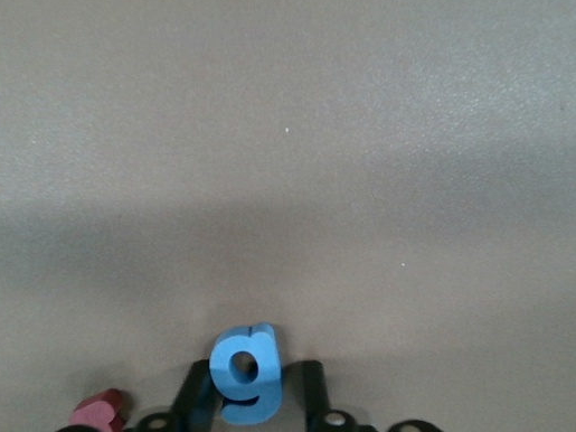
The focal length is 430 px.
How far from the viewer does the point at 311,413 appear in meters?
0.122

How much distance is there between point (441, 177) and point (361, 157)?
28 mm

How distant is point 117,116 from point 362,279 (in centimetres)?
10.2

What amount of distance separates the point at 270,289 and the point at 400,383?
0.195 ft

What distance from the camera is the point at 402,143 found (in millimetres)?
149

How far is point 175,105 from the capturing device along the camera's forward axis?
14.9 cm

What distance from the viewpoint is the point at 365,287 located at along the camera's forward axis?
0.504 feet

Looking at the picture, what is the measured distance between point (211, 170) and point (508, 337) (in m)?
0.122

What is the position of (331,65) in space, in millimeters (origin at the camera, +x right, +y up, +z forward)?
(15, 51, 147)

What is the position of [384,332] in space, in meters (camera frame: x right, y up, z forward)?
(0.035, -0.042, 0.155)

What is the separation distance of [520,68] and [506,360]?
103 millimetres

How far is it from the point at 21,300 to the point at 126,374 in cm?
4.6

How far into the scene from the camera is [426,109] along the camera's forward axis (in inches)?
5.84

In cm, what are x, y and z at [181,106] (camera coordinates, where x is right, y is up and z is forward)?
(-3.6, 3.7, 14.9)

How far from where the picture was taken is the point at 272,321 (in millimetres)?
155

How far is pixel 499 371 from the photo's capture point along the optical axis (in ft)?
0.512

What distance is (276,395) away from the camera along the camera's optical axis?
0.488 feet

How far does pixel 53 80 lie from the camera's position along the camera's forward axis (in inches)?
5.82
